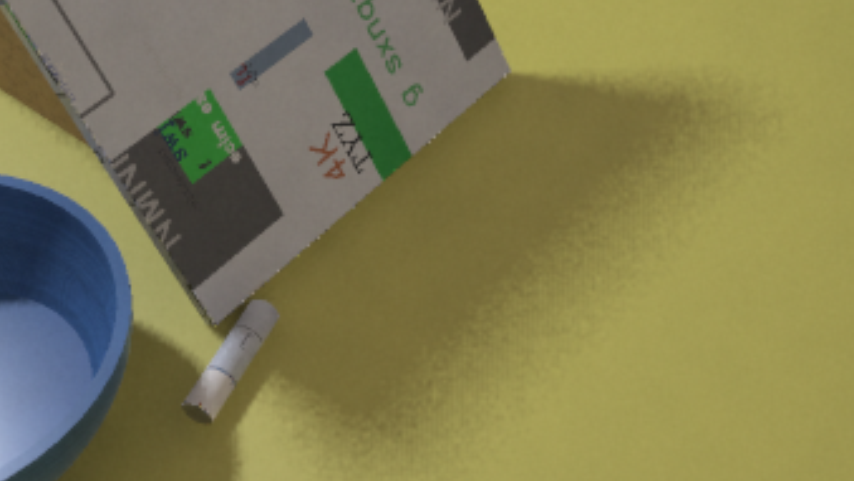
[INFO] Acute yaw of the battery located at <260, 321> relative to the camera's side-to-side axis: 66°
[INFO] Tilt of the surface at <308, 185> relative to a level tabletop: 59°
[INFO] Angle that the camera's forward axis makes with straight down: 42°
